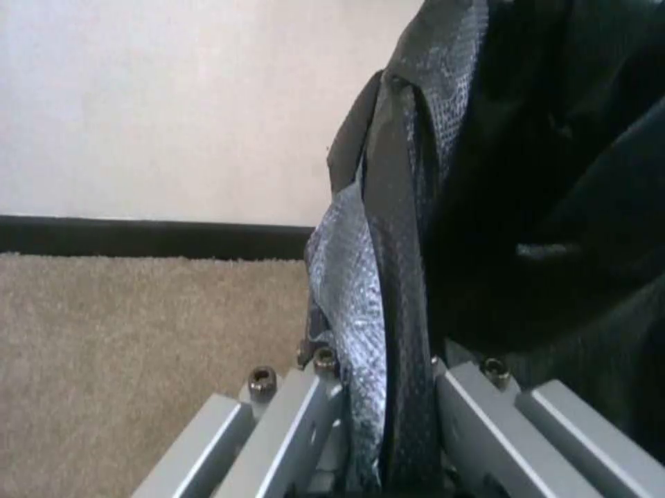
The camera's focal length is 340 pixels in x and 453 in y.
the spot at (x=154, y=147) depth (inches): 17
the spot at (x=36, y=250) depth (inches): 19
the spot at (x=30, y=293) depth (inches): 18
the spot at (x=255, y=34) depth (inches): 15
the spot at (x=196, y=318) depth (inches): 19
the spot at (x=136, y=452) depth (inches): 15
